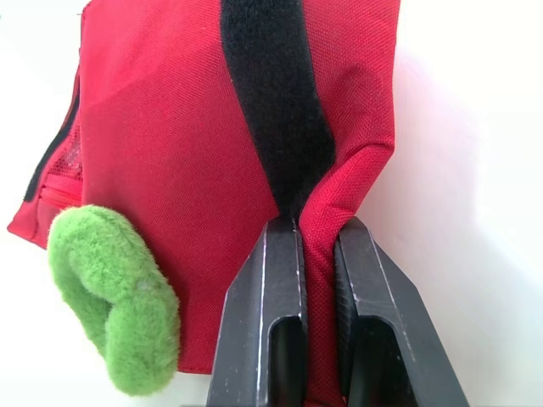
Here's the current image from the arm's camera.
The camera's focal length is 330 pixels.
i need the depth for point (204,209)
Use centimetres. Approx. 10.2 centimetres.
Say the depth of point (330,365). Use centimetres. Approx. 6.5 centimetres.
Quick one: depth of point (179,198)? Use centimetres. Approx. 10.5 centimetres.
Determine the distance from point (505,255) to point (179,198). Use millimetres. Approx. 98 millimetres.
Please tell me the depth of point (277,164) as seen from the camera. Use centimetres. Approx. 9.0 centimetres.
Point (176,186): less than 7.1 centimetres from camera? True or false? False.
